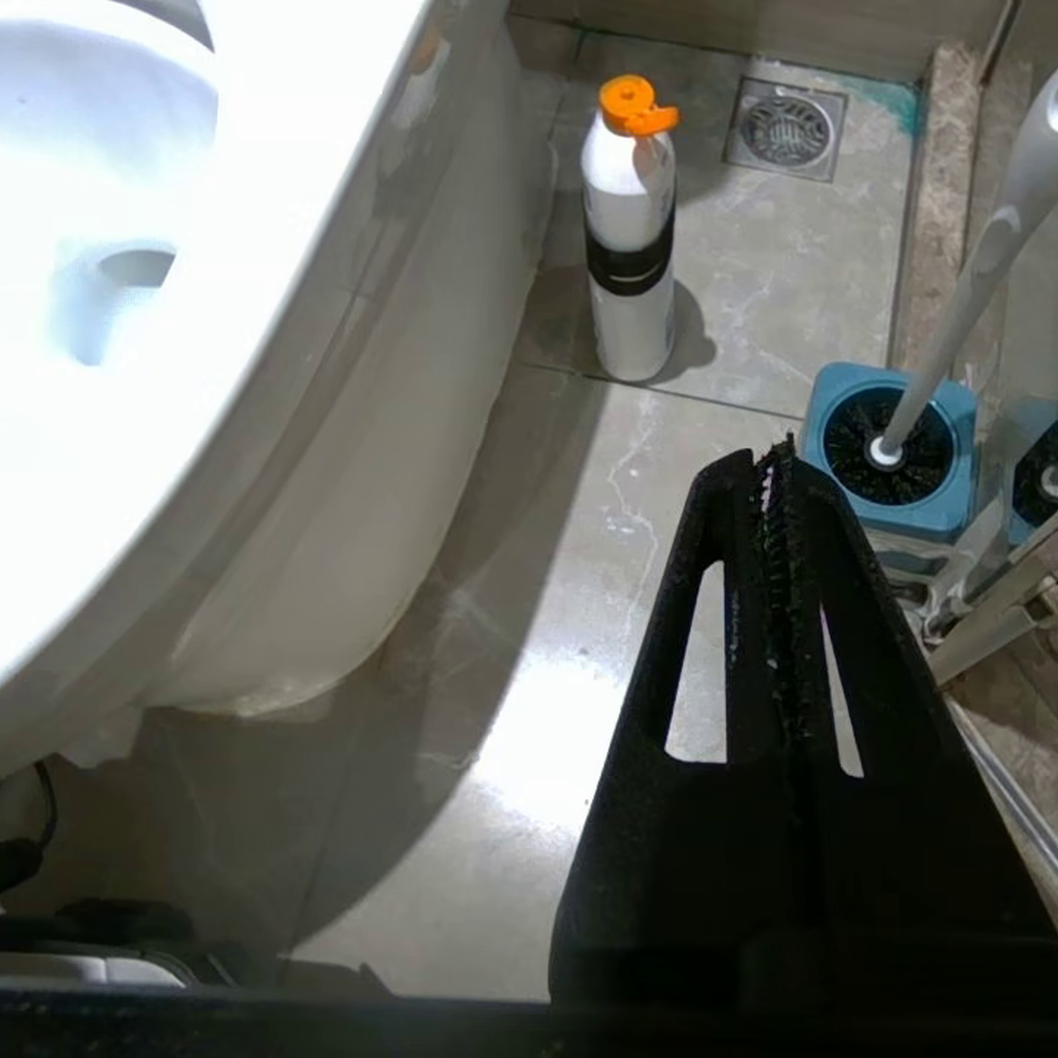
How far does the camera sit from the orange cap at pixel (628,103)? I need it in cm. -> 51.1 cm
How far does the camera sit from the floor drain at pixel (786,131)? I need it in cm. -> 84.6 cm
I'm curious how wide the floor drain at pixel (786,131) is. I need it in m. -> 0.097 m
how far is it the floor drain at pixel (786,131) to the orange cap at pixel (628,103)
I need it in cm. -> 38.1 cm
